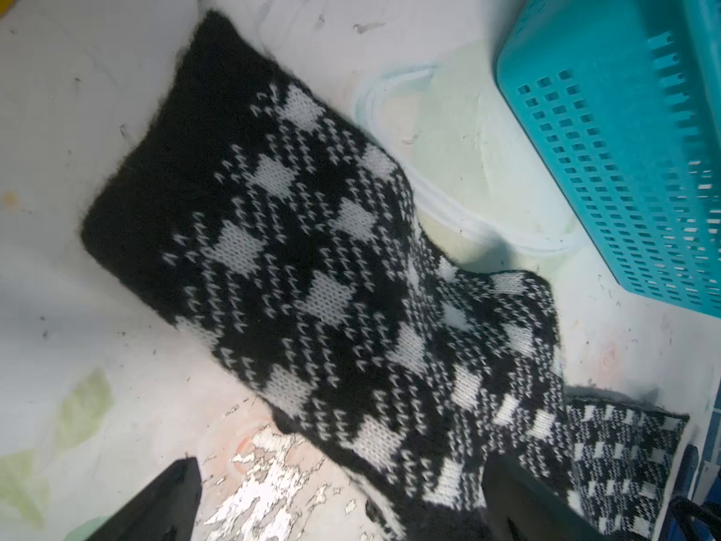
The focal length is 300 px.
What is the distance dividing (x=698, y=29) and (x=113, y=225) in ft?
0.81

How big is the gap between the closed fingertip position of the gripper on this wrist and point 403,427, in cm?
4.4

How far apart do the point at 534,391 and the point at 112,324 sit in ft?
0.74

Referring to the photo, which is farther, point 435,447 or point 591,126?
point 591,126

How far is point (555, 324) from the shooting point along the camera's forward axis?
216 millimetres

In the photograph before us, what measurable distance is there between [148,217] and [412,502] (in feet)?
0.52

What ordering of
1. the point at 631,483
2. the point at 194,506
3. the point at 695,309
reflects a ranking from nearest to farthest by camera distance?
the point at 194,506, the point at 695,309, the point at 631,483

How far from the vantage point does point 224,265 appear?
0.12 meters

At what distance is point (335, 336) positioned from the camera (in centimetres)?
12.6

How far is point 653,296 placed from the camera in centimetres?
31.7

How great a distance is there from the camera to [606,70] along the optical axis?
174 millimetres

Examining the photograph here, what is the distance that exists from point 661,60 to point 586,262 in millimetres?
193

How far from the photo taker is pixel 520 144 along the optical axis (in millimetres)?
250

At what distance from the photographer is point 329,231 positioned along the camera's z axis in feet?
0.45

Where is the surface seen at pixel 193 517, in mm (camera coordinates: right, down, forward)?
(-46, 64, 78)

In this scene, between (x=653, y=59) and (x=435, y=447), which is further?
(x=653, y=59)

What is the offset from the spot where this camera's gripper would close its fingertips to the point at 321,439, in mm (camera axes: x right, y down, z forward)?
(-11, 11, 31)

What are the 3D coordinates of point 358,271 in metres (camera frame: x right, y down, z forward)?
(-0.001, 0.001, 0.138)

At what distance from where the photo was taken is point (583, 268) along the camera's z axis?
0.31 meters

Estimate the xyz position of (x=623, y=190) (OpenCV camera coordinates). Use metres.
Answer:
(0.187, -0.053, 0.232)

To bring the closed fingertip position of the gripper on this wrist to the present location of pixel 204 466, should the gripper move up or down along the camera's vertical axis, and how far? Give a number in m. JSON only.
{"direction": "down", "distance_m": 0.033}

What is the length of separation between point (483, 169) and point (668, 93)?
0.09 meters

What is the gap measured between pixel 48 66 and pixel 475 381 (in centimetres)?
22.4

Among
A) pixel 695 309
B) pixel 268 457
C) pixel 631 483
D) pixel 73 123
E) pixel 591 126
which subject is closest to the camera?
pixel 73 123

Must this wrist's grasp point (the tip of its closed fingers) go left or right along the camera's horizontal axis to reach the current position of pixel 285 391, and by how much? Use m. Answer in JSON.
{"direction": "left", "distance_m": 0.025}

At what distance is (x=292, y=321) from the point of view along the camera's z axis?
4.81 inches

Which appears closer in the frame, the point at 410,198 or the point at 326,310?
the point at 326,310
